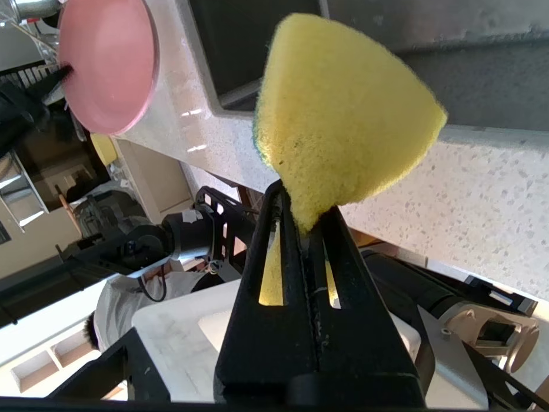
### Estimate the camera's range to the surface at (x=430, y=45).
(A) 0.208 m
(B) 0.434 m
B

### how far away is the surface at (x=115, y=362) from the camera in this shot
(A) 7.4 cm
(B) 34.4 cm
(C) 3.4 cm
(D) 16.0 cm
B

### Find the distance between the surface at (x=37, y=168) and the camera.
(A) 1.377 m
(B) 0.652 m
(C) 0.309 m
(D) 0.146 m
A

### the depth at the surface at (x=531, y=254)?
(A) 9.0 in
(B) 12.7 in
A

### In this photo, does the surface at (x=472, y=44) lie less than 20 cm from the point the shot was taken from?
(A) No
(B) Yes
A

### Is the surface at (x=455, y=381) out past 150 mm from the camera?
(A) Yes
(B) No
A

